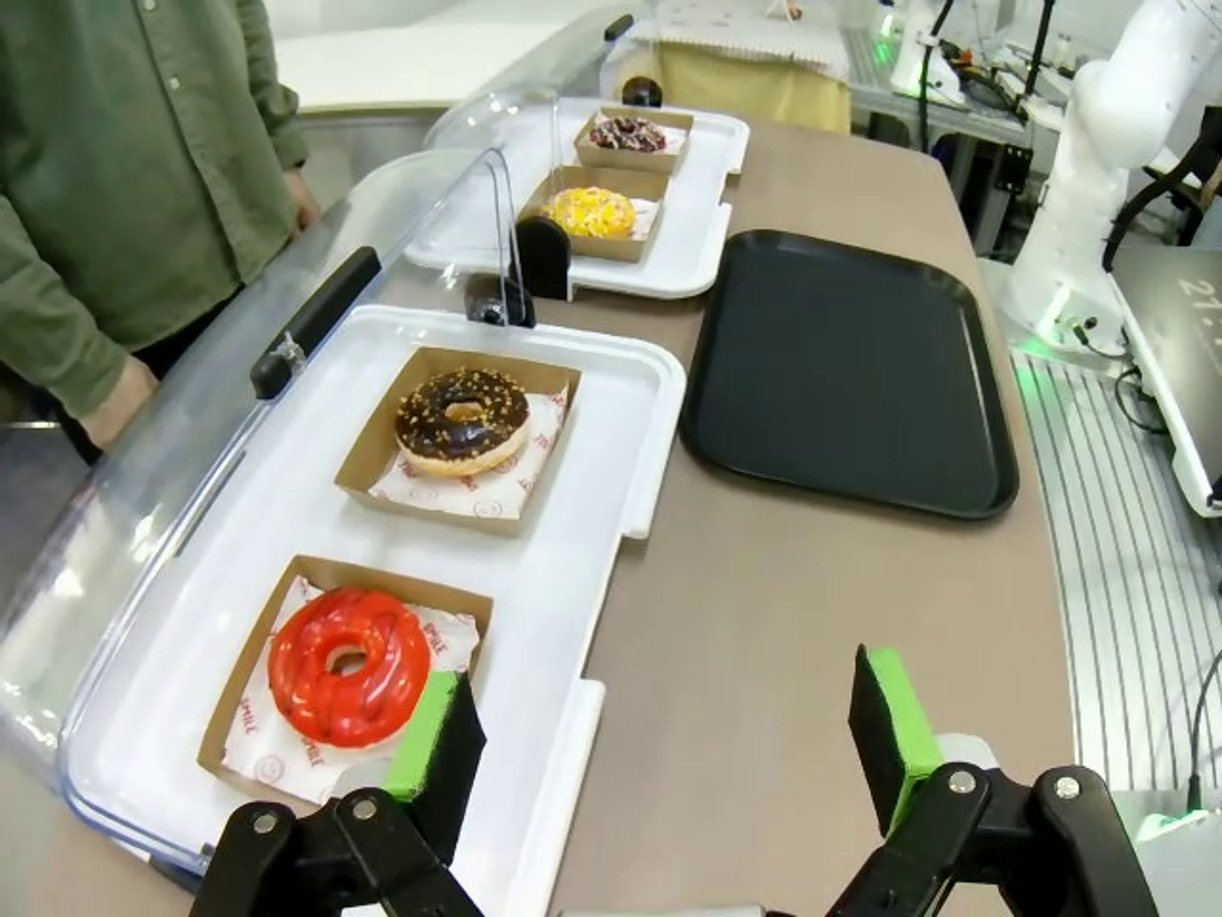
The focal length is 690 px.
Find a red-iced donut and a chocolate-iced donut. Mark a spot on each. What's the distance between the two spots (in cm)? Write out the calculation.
Red-iced donut: pixel (358, 707), depth ≈ 31.8 cm
Chocolate-iced donut: pixel (464, 421), depth ≈ 44.9 cm
Gap in the image plane ≈ 15.4 cm
Depth gap = 44.9 − 31.8 = 13.1 cm
Total distance = √(gap in the image plane² + depth gap²) = √(15.4² + 13.1²) = 20.2 cm
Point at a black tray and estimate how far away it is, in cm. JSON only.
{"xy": [842, 371], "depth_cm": 55.2}
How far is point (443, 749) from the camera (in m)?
0.114
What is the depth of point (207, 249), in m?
0.612
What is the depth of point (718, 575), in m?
0.421
